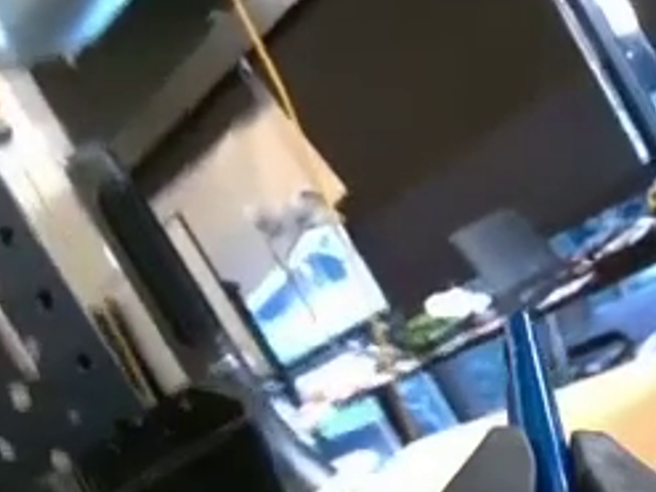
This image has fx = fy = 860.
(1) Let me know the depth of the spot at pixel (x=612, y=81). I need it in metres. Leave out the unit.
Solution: 3.184
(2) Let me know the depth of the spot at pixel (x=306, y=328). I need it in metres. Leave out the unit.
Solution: 4.181
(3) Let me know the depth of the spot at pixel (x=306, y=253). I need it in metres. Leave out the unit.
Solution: 4.093
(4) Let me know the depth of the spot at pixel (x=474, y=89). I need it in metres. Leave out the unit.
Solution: 3.445
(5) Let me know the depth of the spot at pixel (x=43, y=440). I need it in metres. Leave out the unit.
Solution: 0.283
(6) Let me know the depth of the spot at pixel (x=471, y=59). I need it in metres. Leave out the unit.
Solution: 3.431
